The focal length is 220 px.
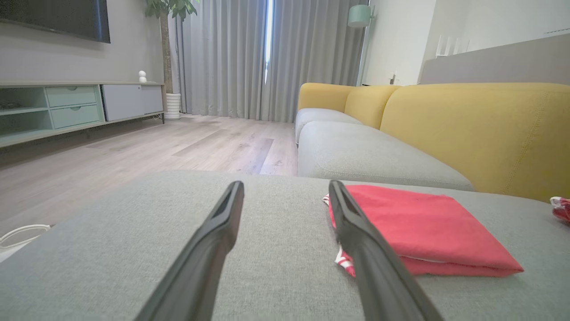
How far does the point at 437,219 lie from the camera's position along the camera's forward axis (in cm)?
28.7

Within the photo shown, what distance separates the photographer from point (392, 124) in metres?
1.460

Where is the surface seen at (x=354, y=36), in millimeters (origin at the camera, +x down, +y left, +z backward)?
(-2068, -1077, -3324)

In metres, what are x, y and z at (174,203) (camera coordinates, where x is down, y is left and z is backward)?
(0.056, 0.183, -0.357)

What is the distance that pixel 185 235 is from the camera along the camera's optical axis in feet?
0.927

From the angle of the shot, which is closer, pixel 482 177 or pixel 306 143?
pixel 482 177

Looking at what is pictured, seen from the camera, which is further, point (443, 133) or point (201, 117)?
point (201, 117)

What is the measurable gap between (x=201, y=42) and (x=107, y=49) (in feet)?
5.193

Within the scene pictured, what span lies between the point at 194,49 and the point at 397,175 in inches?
153.14

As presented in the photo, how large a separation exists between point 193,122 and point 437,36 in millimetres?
2871

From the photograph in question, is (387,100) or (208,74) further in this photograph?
(208,74)

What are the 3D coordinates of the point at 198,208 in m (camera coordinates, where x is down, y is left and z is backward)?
(0.061, 0.138, -0.345)

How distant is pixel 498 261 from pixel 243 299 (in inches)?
11.37

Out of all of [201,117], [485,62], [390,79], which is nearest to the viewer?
[485,62]

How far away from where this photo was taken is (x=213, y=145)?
2049mm

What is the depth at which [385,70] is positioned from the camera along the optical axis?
239.0cm

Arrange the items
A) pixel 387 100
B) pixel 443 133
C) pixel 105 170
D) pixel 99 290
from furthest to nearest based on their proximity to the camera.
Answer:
pixel 387 100
pixel 105 170
pixel 443 133
pixel 99 290

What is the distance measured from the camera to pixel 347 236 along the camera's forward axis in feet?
0.265

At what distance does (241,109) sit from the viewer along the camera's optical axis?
3766 mm

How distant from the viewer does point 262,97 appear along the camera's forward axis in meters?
3.687

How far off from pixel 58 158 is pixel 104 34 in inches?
54.94

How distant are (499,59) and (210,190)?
1.475 metres

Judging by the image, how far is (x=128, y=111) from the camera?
2147 millimetres
